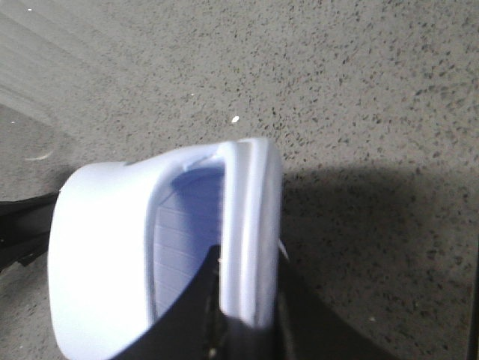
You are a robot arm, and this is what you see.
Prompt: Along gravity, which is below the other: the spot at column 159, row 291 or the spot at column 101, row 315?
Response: the spot at column 159, row 291

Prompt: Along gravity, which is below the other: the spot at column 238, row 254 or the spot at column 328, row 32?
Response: the spot at column 328, row 32

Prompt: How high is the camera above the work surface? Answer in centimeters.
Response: roughly 17.6 cm

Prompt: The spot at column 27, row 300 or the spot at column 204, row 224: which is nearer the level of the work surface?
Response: the spot at column 27, row 300

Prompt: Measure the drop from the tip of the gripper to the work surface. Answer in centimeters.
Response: roughly 7.9 cm

